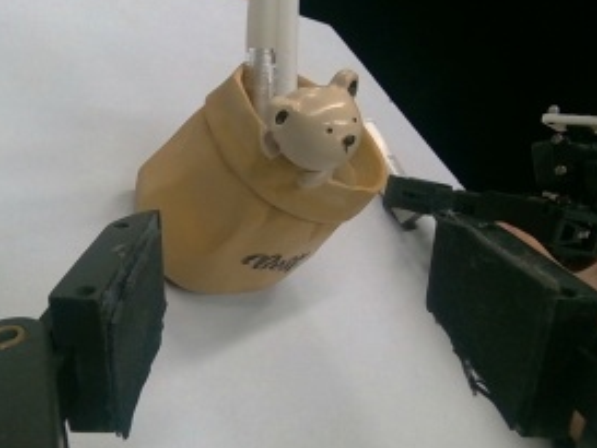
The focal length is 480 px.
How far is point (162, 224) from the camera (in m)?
0.186
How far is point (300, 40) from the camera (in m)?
0.482
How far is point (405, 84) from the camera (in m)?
1.125
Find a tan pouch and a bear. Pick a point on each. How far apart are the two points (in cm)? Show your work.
Tan pouch: pixel (248, 224), depth ≈ 17.1 cm
Bear: pixel (311, 134), depth ≈ 14.0 cm
Difference in the image plane ≈ 3.2 cm
Depth difference = 17.1 - 14.0 = 3.1 cm
Total distance = √(difference in the image plane² + depth difference²) = √(3.2² + 3.1²) = 4.5 cm
